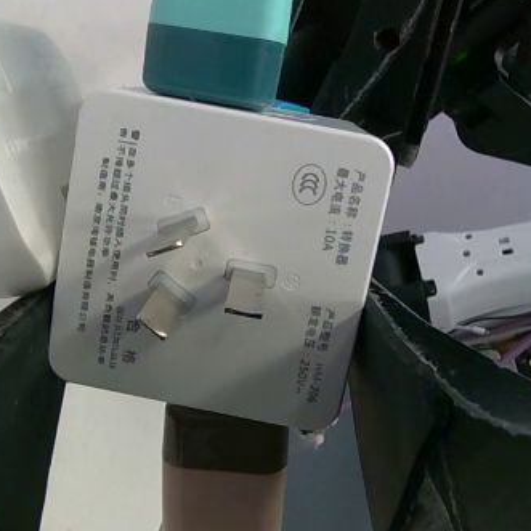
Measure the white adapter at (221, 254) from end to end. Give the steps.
Physical size ≈ 5.8 cm
Edge pixels: (66, 224), (368, 284)
Apparent size = √((368 − 66)² + (284 − 224)²) = 308 px
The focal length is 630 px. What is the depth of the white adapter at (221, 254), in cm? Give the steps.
Distance = focal length × physical size / apparent size = 630 × 5.8 / 308 = 11.9 cm
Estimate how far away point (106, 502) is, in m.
0.326
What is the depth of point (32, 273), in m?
0.116
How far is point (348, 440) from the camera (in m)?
0.658
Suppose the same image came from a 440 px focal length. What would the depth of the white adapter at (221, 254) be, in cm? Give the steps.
Distance = focal length × physical size / apparent size = 440 × 5.8 / 308 = 8.3 cm
